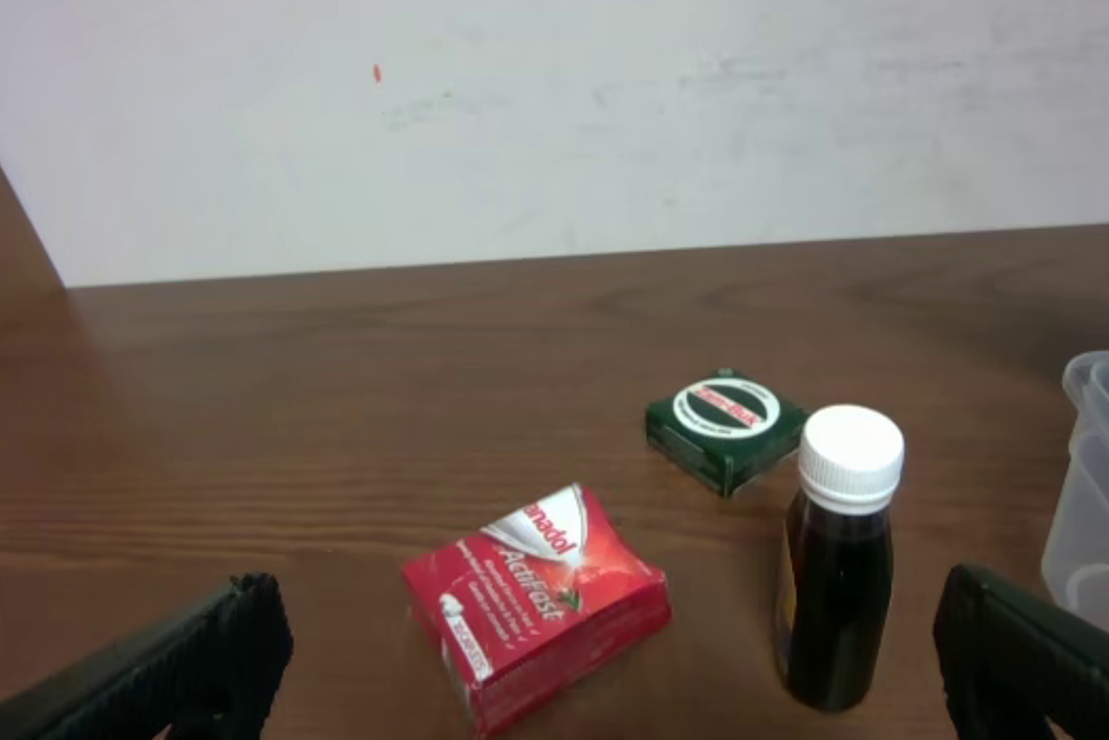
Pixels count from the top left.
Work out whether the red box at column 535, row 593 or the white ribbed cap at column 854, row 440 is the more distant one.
It would be the red box.
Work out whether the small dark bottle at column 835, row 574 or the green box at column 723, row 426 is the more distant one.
It would be the green box.
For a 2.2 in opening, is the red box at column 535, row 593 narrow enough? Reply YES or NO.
NO
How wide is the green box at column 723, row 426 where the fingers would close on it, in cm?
Just about 6.5 cm.
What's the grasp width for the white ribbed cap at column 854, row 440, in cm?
I'd say 2.9 cm.
